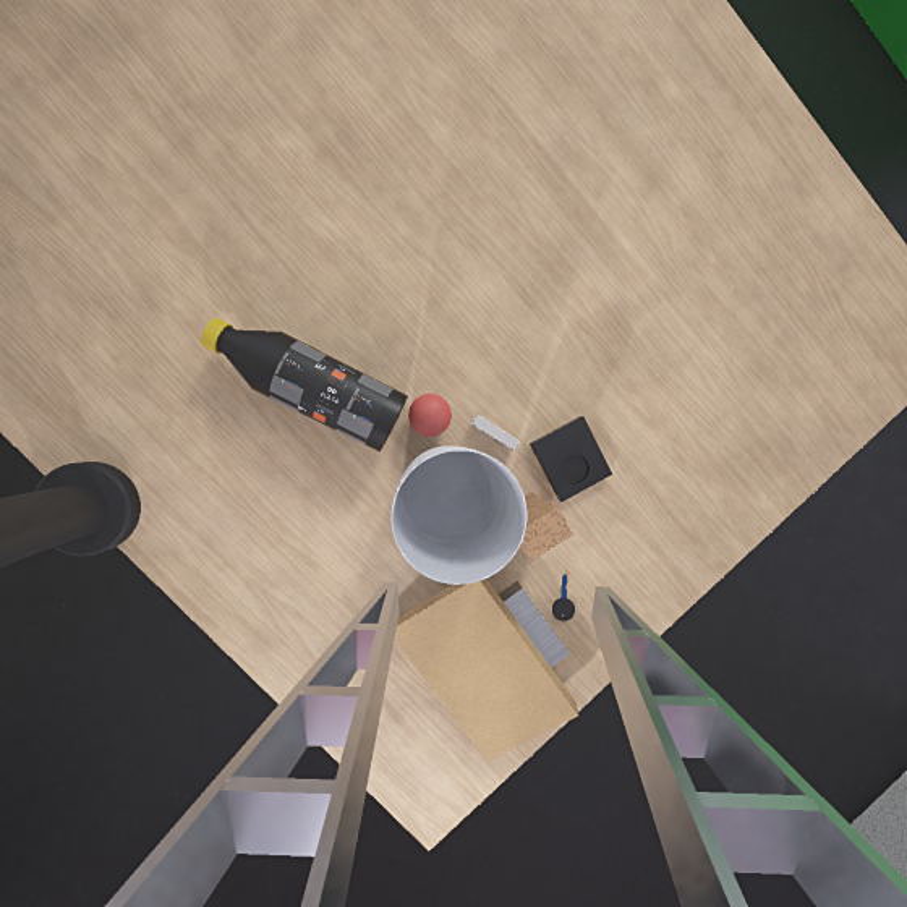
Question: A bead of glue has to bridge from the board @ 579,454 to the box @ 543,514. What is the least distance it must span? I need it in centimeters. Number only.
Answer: 2.0

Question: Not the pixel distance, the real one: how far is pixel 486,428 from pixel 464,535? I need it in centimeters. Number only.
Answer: 11.2

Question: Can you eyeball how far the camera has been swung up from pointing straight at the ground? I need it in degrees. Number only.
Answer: 6

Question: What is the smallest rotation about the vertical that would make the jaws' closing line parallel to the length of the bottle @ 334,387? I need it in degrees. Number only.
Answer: 26

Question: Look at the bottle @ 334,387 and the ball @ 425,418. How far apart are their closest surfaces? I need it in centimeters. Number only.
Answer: 0.6

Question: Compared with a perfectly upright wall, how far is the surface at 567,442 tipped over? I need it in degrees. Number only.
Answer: 90

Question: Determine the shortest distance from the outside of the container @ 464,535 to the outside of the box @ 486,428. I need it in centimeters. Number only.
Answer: 2.4

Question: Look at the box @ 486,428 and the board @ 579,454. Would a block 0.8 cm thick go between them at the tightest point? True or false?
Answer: true

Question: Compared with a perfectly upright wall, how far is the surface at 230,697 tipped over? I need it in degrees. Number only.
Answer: 90

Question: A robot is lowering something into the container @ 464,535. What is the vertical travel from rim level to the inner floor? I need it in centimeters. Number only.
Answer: 14.1

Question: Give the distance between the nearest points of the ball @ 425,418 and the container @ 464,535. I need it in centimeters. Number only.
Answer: 1.1

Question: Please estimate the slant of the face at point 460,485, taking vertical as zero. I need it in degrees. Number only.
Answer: 90

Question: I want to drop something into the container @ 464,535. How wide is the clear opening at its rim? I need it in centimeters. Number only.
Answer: 10.0

